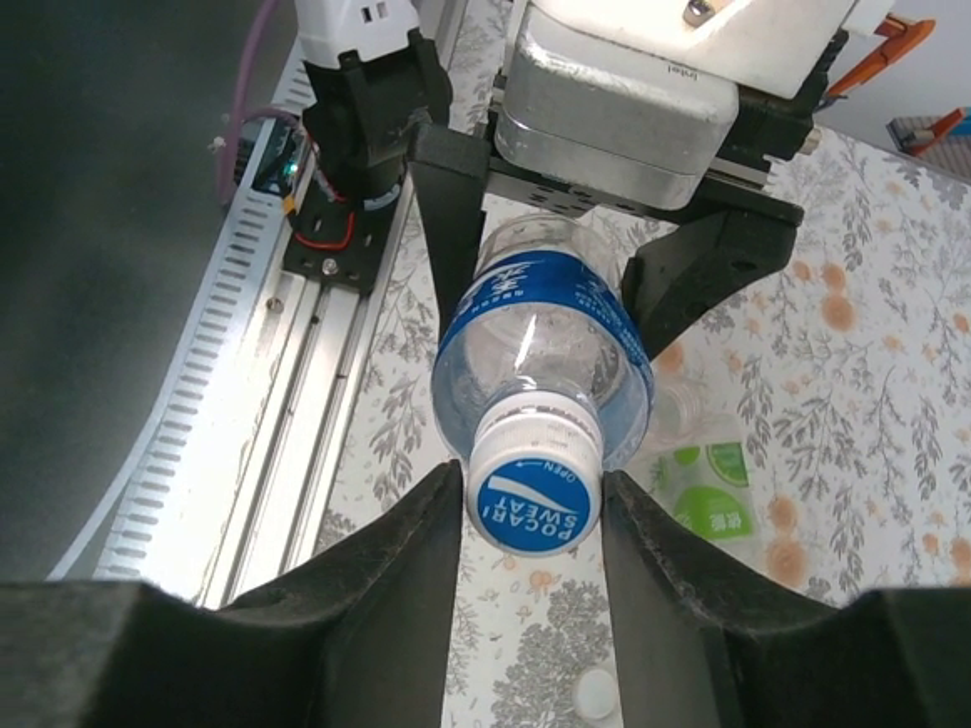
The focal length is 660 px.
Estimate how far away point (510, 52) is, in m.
0.12
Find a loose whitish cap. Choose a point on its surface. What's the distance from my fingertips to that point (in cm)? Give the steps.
Where the fingertips would meet: at (530, 482), depth: about 14.9 cm
Loose whitish cap: at (594, 693), depth: about 48.4 cm
Forward = object depth - fingertip depth = 48.4 - 14.9 = 33.5 cm
Right of the fingertips: about 4.3 cm
Down from the fingertips: about 20.0 cm
Distance = sqrt(forward^2 + right^2 + down^2) = sqrt(33.5^2 + 4.3^2 + 20.0^2) = 39.3 cm
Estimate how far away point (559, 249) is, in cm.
20.3
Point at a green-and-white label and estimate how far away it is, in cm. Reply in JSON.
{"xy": [712, 486], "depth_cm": 49.7}
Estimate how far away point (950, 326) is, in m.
0.70
